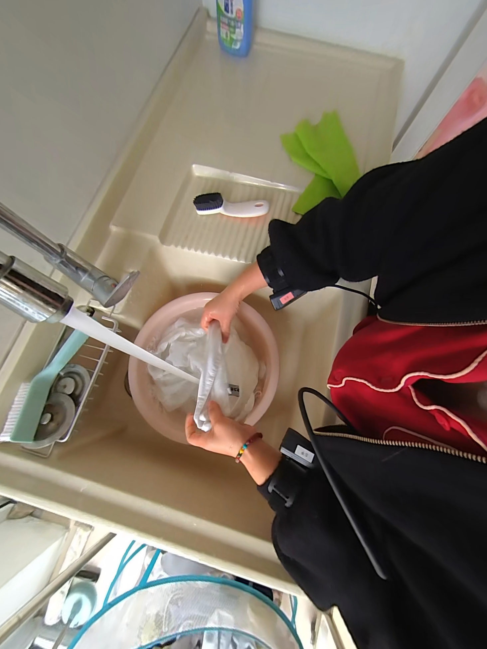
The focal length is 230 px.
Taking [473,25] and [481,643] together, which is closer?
[481,643]

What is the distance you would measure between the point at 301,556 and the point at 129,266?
0.558 metres

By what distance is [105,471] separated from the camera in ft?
1.302

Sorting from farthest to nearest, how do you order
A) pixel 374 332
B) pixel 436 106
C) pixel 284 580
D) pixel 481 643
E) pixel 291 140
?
pixel 436 106, pixel 291 140, pixel 284 580, pixel 374 332, pixel 481 643

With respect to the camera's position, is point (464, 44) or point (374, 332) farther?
point (464, 44)

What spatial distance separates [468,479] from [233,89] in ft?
3.666

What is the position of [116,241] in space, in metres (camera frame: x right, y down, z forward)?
(-0.280, -0.182, 0.495)

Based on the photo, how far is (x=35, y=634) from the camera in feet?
3.199

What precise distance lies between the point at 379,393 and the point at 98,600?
65.63 inches

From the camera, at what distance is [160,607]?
0.807 m

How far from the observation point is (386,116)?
31.41 inches

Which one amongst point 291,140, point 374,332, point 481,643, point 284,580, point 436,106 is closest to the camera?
point 481,643

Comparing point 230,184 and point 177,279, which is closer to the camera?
point 230,184

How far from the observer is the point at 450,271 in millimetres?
188

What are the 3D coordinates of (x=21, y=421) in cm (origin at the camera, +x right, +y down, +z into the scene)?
(-35.7, 15.6, 36.3)

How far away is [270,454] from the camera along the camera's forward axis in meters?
0.342

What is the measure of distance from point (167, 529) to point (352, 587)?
0.255 m

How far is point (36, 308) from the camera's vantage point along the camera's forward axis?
0.147 meters

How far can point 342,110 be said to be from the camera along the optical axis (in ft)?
2.562

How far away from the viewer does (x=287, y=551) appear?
0.896ft

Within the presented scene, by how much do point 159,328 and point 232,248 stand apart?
0.882 ft

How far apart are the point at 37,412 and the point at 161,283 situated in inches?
14.07

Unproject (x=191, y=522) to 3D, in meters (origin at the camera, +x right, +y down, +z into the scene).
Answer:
(-0.081, 0.309, 0.352)
